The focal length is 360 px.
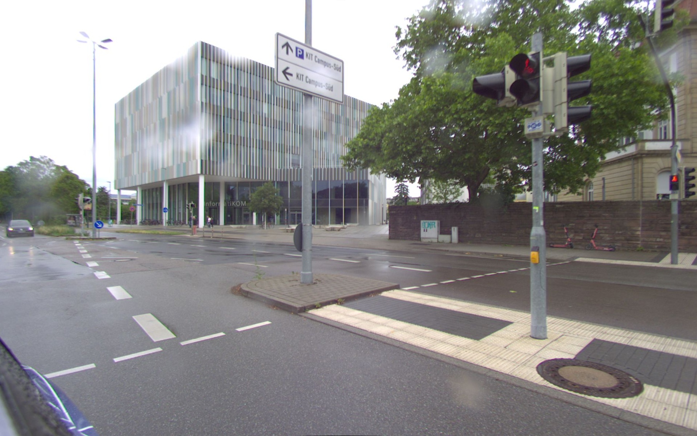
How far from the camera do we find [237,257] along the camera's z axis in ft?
46.8

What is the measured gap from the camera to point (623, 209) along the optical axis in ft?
55.1

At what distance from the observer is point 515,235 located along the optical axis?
19.8 metres

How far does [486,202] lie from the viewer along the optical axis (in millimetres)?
20564

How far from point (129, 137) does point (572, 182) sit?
8329 centimetres

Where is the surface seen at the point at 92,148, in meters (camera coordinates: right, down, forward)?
(-18.47, -4.88, 26.72)

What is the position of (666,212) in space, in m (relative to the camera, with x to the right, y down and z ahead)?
(14.35, -0.21, 16.06)

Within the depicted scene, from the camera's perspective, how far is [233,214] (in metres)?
67.7

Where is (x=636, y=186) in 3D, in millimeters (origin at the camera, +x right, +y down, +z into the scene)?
(21438, -2143, 26508)

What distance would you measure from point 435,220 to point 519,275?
44.6 ft

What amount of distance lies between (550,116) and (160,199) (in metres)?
86.3

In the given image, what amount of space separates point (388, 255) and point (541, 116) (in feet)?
40.4

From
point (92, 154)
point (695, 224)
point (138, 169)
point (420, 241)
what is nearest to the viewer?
point (695, 224)

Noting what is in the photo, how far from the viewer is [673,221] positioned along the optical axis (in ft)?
51.4

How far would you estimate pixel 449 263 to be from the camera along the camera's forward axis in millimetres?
12598

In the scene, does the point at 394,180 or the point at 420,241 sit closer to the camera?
the point at 420,241

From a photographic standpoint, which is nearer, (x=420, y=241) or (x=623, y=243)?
(x=623, y=243)

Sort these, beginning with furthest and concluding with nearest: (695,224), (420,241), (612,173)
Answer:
(612,173) → (420,241) → (695,224)

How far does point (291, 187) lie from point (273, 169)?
4.39 metres

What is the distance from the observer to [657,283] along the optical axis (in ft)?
26.5

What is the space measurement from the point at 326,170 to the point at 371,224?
13.1 meters

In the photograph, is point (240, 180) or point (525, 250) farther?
point (240, 180)

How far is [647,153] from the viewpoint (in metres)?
26.0
